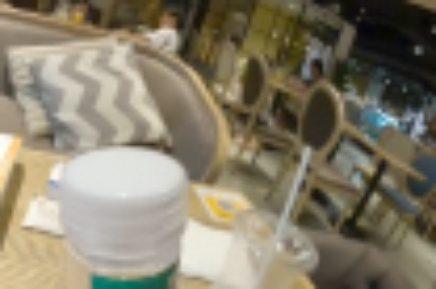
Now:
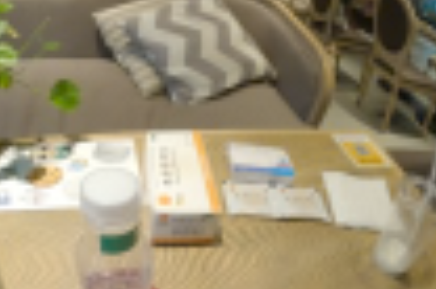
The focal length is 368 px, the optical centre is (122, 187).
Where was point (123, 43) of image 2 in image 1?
[26, 83]
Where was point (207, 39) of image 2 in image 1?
[106, 92]
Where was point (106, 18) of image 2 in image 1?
[17, 55]
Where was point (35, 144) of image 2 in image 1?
out of view
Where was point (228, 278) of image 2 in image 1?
out of view
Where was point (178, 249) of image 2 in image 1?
out of view
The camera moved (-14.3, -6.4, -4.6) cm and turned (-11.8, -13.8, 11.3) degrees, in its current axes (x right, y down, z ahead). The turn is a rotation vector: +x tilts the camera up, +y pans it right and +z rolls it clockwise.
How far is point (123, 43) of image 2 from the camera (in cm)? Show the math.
Match in image 1: (26, 83)
Lens distortion: too large to triangulate
Depth ≈ 123.0 cm
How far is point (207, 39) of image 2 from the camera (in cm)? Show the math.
Match in image 1: (106, 92)
Lens distortion: too large to triangulate
Depth ≈ 111.6 cm
